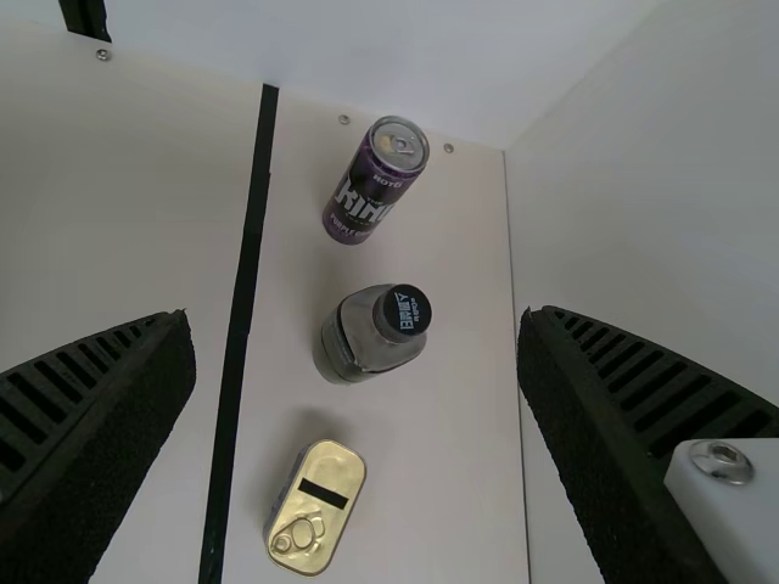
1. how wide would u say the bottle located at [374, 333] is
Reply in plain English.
The real width of the bottle located at [374, 333] is roughly 6.4 cm.
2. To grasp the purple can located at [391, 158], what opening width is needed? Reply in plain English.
The estimated width of the purple can located at [391, 158] is 5.1 cm.
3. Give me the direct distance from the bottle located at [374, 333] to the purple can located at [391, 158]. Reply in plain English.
The 3D distance between the bottle located at [374, 333] and the purple can located at [391, 158] comes to 14.7 cm.
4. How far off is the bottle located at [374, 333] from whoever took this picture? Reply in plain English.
The estimated depth of the bottle located at [374, 333] from the camera is 34.9 cm.
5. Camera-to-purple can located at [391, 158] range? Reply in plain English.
Measured from the camera, the purple can located at [391, 158] is 39.2 cm away.
